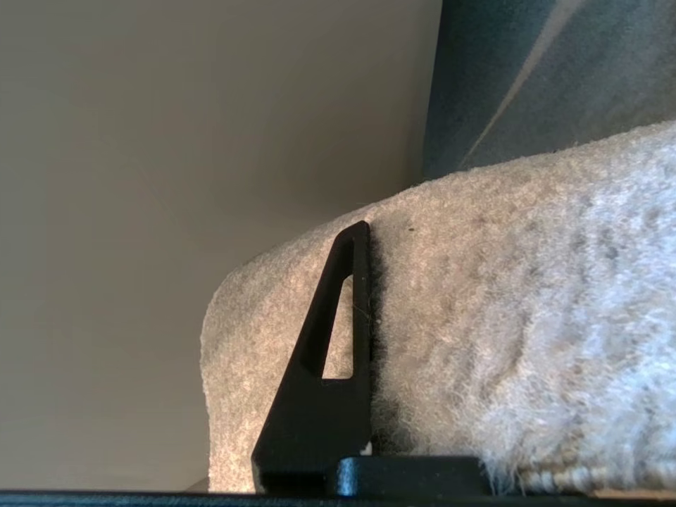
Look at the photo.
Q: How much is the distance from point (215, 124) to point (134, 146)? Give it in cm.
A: 4.1 centimeters
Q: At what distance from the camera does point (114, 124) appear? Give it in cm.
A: 21.5 centimeters
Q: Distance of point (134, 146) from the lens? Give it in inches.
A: 8.9 inches
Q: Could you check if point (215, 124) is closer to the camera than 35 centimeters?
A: yep
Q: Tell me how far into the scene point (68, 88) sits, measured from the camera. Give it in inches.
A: 7.9 inches
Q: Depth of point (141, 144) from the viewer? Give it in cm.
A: 22.8 centimeters
